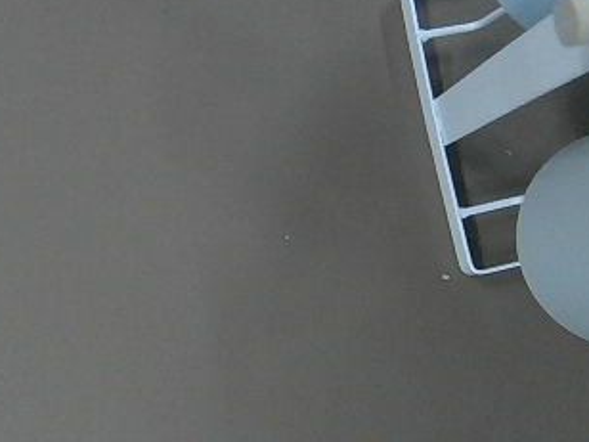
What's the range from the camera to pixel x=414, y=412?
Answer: About 15.2 in.
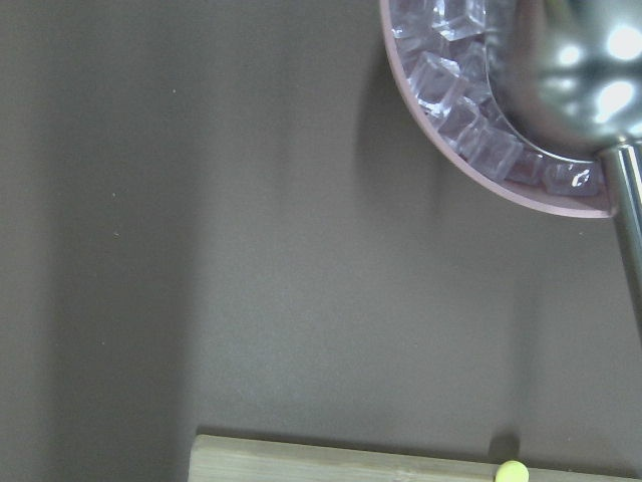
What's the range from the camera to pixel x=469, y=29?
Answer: About 9.0 in.
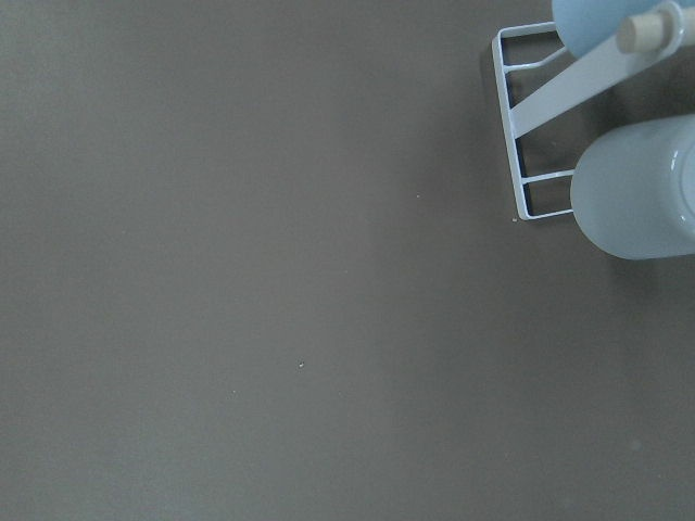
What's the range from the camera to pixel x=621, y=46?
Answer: About 7.6 in.
